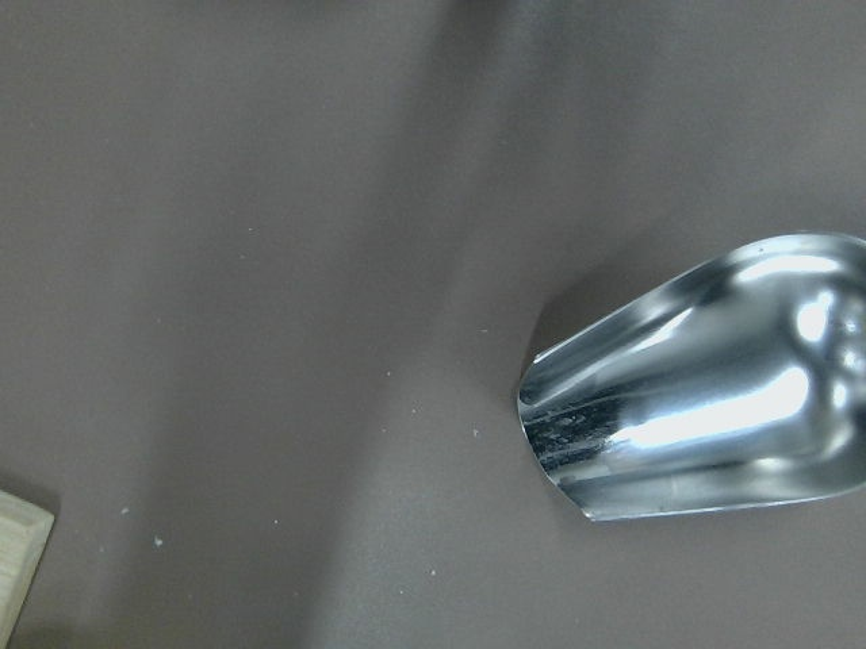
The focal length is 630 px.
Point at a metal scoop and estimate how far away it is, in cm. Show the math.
Pixel: (713, 395)
Edge pixels: (687, 273), (708, 509)
Span in pixels = √((708 - 687)² + (509 - 273)²) = 237 px
Actual span ≈ 9.1 cm
Distance from the camera = focal length × actual span / span in pixels = 630 × 9.1 / 237 = 24.2 cm
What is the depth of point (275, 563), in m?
0.262
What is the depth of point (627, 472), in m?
0.244
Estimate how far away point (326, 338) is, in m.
0.257
